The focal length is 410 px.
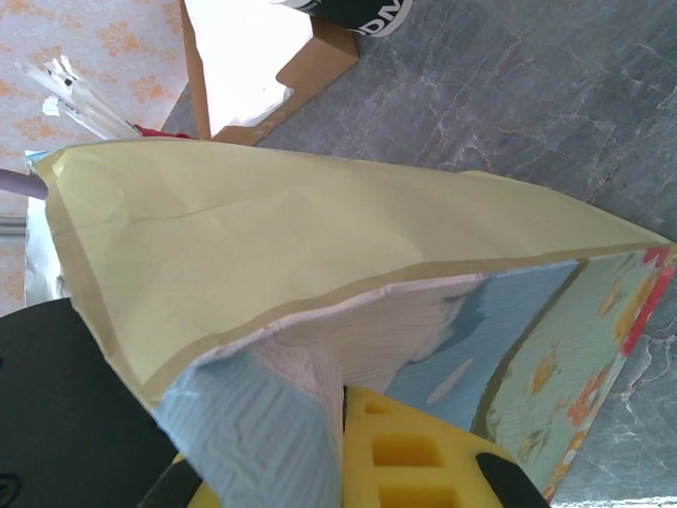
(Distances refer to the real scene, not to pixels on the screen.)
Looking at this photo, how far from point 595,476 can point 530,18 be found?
298 millimetres

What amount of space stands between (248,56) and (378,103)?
164mm

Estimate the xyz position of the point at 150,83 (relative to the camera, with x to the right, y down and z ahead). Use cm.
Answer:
(-29.9, -26.0, 63.8)

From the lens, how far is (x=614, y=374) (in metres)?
0.239

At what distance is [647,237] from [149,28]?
0.622 m

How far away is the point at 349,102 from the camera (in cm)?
39.3

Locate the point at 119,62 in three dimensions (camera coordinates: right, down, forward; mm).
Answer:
(-322, -270, 590)

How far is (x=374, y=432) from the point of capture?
6.9cm

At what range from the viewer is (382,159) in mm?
365

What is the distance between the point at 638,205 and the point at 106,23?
626 millimetres

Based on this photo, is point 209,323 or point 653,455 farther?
point 653,455

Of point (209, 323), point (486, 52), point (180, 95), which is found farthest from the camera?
point (180, 95)

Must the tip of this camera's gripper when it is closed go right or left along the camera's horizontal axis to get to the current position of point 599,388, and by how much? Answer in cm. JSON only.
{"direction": "right", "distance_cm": 14.7}

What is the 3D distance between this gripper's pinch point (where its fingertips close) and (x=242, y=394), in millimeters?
44

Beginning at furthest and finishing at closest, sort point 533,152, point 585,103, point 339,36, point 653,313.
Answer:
point 339,36 → point 533,152 → point 585,103 → point 653,313

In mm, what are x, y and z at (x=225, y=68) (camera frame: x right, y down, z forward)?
(-133, -207, 466)

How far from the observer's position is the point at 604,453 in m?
0.248

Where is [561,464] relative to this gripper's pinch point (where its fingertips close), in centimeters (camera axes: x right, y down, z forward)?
(13.3, 9.5, 15.7)

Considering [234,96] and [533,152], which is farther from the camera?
[234,96]

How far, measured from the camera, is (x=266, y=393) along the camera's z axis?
0.188 ft

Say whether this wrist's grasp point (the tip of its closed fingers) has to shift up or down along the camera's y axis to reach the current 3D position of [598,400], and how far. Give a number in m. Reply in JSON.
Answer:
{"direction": "down", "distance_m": 0.053}

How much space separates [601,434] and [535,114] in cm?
20.6

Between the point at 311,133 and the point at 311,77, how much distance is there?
0.188ft

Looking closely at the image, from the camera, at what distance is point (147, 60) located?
60.2cm

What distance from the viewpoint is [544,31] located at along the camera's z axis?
271 millimetres

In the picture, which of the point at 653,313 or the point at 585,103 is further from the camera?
the point at 585,103

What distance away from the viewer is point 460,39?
1.024ft
